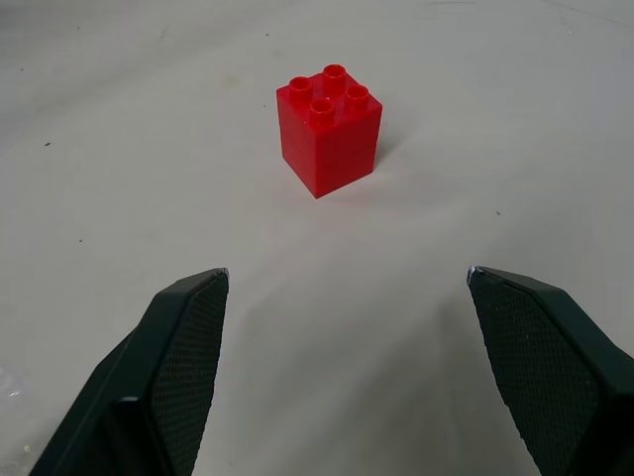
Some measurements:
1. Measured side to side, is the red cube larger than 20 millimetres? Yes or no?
Yes.
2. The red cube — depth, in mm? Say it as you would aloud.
One hundred thirty-nine millimetres.
